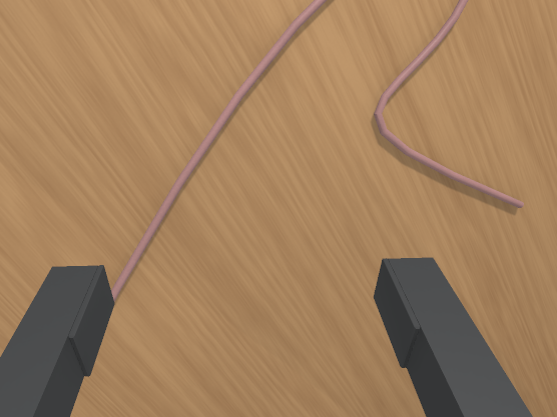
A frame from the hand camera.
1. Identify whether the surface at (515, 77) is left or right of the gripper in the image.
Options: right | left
right
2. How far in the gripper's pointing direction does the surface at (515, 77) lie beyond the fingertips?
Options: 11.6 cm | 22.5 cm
11.6 cm
